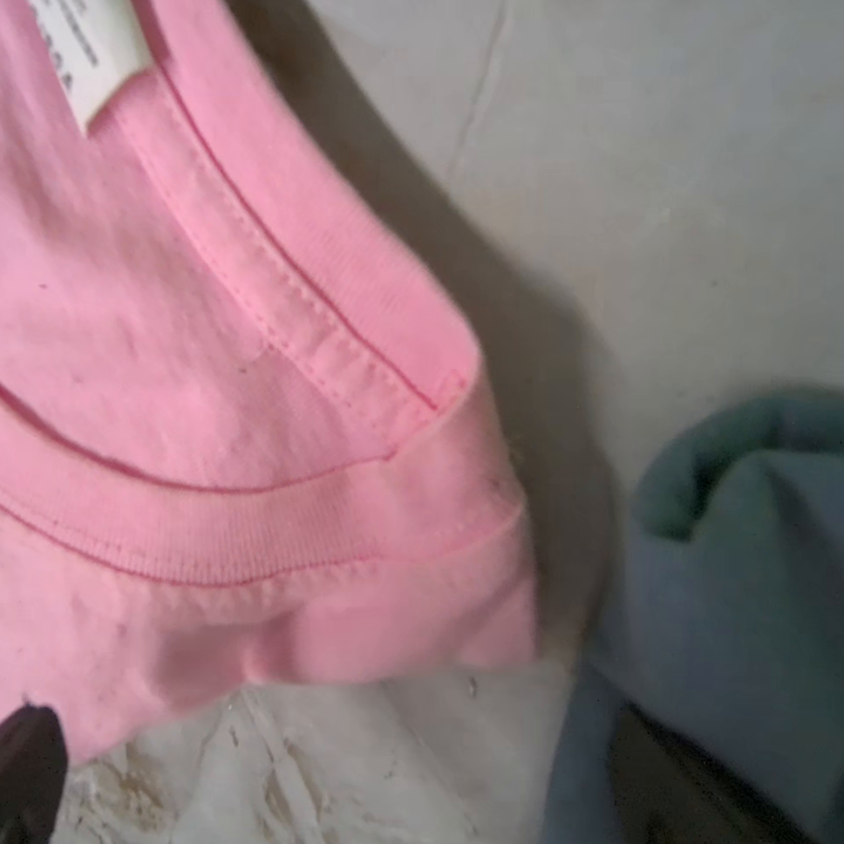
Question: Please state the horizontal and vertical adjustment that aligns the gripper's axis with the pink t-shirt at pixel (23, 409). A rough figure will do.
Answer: left: 6 cm, then up: 4 cm

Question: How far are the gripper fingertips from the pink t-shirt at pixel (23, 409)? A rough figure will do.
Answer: 8 cm

